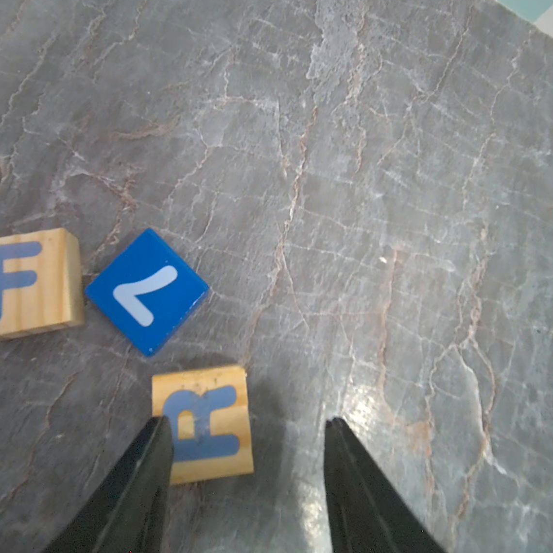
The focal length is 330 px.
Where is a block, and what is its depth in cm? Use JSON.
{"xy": [25, 270], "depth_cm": 10.5}
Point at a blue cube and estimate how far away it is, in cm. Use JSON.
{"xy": [148, 290], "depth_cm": 10.8}
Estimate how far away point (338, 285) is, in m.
0.133
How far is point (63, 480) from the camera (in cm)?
10.4
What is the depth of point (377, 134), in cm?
15.4
